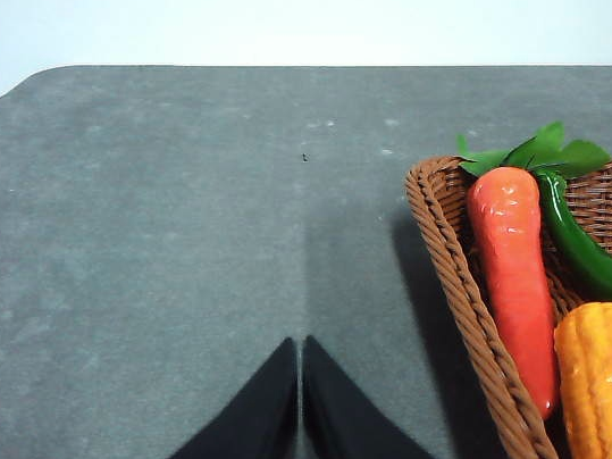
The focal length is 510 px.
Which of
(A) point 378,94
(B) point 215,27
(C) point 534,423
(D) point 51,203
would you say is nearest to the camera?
(C) point 534,423

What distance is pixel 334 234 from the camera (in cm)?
37.8

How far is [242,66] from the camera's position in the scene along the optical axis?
72.2 centimetres

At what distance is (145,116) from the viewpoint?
0.56 m

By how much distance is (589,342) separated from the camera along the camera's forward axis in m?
0.22

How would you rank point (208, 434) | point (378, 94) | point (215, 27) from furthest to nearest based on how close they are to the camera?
point (215, 27)
point (378, 94)
point (208, 434)

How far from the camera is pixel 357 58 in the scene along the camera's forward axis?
28.47 inches

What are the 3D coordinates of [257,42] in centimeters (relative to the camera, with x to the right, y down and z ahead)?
(-6.7, -25.5, 70.4)

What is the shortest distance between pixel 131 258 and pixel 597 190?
0.31m

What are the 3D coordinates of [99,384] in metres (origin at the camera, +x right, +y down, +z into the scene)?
(-0.105, 0.079, 0.263)

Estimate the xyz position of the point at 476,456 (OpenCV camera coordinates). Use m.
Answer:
(0.076, 0.101, 0.232)

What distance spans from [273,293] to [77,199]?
19.6 cm

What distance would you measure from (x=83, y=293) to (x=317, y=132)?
0.971ft

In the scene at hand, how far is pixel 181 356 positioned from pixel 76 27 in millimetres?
576

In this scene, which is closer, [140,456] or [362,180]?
[140,456]

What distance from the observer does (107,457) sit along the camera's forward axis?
230 mm

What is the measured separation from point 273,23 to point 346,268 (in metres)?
0.47

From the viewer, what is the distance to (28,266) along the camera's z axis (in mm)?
341

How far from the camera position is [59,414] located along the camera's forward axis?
0.815ft

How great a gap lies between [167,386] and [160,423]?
21mm

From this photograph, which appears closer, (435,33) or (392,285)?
(392,285)

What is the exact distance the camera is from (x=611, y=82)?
67.5 centimetres

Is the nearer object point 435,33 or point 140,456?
point 140,456
